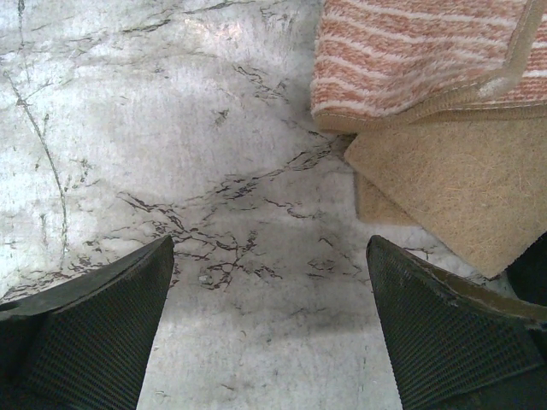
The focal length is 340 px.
Q: ok so pixel column 421, row 45 and pixel column 262, row 164, which one is further away from the camera in this shot
Answer in a sentence.
A: Of pixel column 421, row 45 and pixel column 262, row 164, the more distant from the viewpoint is pixel column 262, row 164.
Q: State how much farther from the camera pixel column 174, row 330 is than pixel column 402, row 94. Answer in centimetres. Answer in a sentence.
A: The extra depth of pixel column 174, row 330 over pixel column 402, row 94 is 2.9 centimetres.
Q: Which one is deeper in the image, pixel column 344, row 167 or pixel column 83, row 286? Answer in a sentence.
A: Of the pair pixel column 83, row 286 and pixel column 344, row 167, the one farther out is pixel column 344, row 167.
Q: Judging from the image, how far is pixel column 344, row 167 from pixel column 262, row 164? Answer in centimetres. Answer in a sentence.
A: The straight-line distance between pixel column 344, row 167 and pixel column 262, row 164 is 4.7 centimetres.
